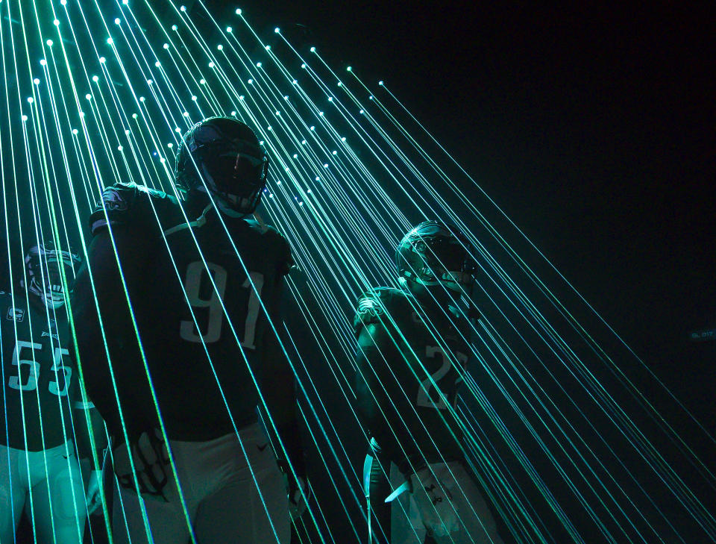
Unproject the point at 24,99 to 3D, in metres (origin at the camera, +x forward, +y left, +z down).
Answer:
(4.16, 2.85, -1.48)

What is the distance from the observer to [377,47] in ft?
17.9

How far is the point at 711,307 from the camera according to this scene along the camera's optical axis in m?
4.56

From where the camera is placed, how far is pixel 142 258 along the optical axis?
2.01 meters

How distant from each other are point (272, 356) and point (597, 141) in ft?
14.8

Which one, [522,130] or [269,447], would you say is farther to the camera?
[522,130]

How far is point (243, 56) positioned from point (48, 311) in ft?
9.89

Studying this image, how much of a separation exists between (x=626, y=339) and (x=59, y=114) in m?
5.77

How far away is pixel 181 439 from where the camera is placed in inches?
72.9

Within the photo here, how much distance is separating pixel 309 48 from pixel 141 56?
1.62 metres

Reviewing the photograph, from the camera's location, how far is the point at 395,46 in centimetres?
553

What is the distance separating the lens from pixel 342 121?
5570mm

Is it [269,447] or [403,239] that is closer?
[269,447]

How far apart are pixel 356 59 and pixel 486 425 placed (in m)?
4.26

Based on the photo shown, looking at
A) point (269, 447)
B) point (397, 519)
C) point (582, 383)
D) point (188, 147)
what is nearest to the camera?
point (269, 447)

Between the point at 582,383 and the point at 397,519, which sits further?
the point at 582,383

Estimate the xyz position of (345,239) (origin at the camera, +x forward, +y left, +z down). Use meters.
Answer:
(5.24, 0.13, -0.35)

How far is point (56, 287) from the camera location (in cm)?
371

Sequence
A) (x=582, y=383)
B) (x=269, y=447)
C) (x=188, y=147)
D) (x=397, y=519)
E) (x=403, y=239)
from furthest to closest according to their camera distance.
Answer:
1. (x=582, y=383)
2. (x=403, y=239)
3. (x=397, y=519)
4. (x=188, y=147)
5. (x=269, y=447)

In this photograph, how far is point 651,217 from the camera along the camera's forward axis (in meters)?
4.99

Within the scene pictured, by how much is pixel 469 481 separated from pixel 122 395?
214 centimetres

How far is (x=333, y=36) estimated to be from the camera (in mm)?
5129

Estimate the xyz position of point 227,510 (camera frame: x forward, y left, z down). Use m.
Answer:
(1.81, 0.49, 0.89)
